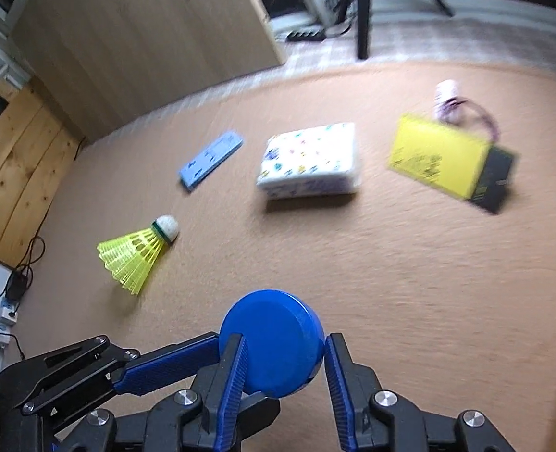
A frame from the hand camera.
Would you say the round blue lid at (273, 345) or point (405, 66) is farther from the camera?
point (405, 66)
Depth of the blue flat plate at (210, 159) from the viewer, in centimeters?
about 31.4 centimeters
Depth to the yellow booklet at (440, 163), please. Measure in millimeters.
about 191 millimeters
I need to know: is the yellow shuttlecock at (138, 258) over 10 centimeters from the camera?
yep
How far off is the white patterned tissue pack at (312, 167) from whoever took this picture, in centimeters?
about 21.2 centimeters
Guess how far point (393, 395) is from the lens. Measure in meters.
about 0.070 meters
